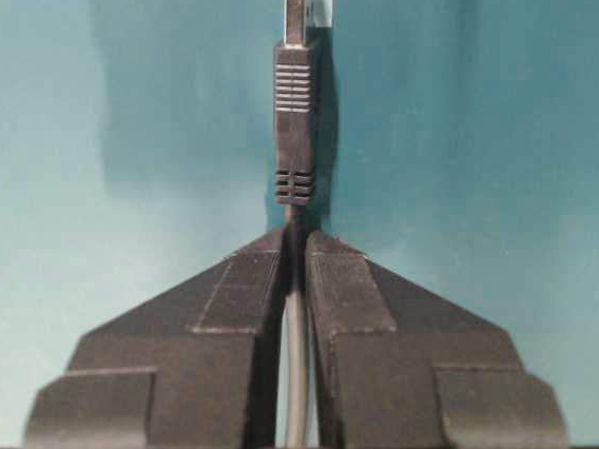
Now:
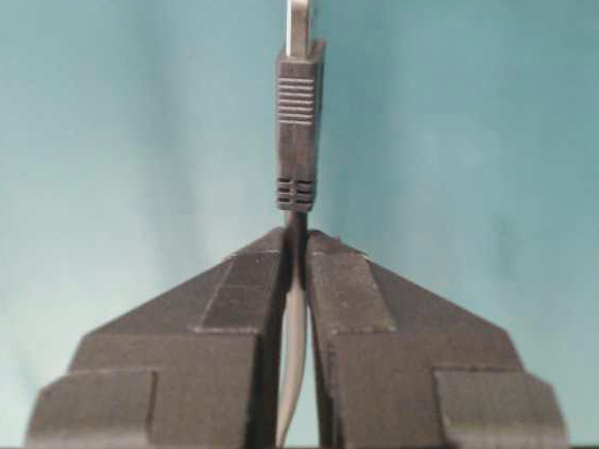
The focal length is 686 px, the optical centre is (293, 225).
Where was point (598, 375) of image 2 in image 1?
out of view
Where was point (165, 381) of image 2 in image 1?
on the gripper
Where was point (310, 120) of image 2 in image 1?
moved
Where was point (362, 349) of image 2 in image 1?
on the gripper
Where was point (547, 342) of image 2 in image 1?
out of view
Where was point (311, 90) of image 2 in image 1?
moved
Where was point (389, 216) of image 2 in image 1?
hidden
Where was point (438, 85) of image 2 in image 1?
out of view
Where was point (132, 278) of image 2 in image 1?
hidden
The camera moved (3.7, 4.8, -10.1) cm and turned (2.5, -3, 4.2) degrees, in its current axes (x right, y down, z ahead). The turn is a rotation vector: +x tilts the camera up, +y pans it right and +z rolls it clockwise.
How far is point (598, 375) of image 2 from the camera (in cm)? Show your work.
Match in image 1: out of view, so can't triangulate
Estimated depth: about 29.9 cm
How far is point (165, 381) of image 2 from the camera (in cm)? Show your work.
Match in image 1: it moves with the camera, so can't triangulate
Estimated depth: about 8.1 cm
